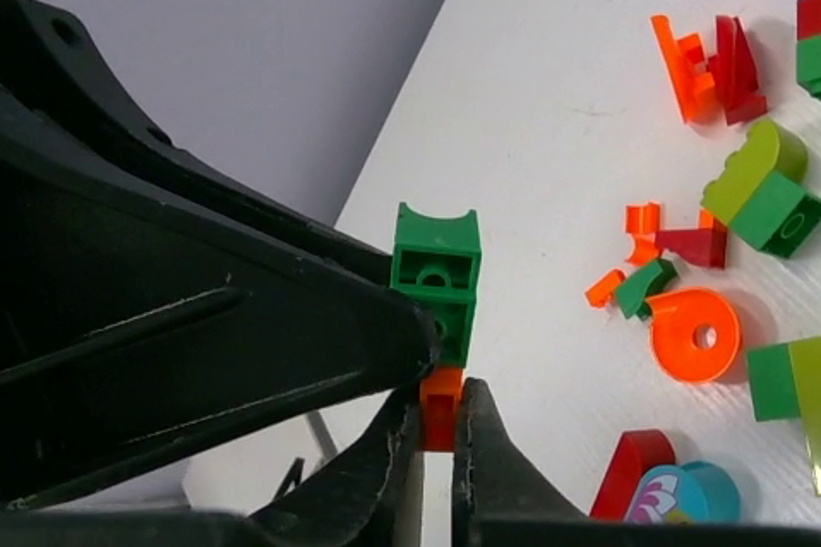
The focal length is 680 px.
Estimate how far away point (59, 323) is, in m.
0.12
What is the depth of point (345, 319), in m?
0.12
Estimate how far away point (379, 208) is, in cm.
57.0
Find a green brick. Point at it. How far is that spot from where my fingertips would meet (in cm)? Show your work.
Where the fingertips would meet: pixel (443, 394), depth ≈ 14.9 cm
Green brick: pixel (772, 383), depth ≈ 28.5 cm
Ahead = object depth - fingertip depth = 28.5 - 14.9 = 13.6 cm
Right of the fingertips ≈ 13.5 cm
Down from the fingertips ≈ 1.2 cm
Distance = sqrt(ahead^2 + right^2 + down^2) = sqrt(13.6^2 + 13.5^2 + 1.2^2) = 19.2 cm
